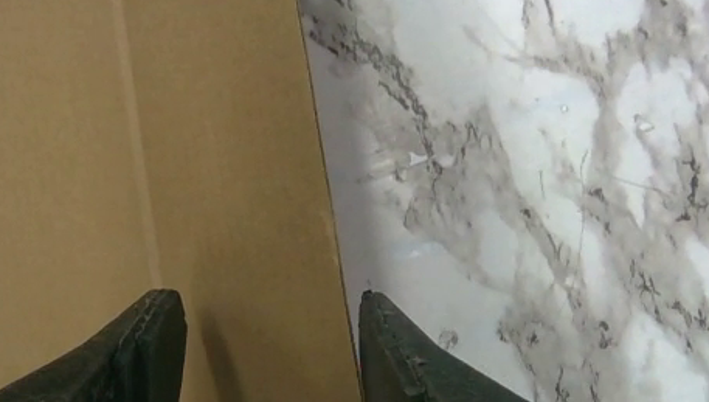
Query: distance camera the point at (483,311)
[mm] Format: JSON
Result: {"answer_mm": 219}
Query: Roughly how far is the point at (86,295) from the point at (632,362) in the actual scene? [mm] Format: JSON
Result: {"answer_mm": 164}
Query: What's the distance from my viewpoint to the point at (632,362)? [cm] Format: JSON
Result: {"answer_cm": 21.3}
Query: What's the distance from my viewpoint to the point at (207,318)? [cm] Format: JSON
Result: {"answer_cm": 15.9}
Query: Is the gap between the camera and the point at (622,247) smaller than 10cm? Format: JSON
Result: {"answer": false}
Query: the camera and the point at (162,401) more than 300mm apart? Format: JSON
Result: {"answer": false}
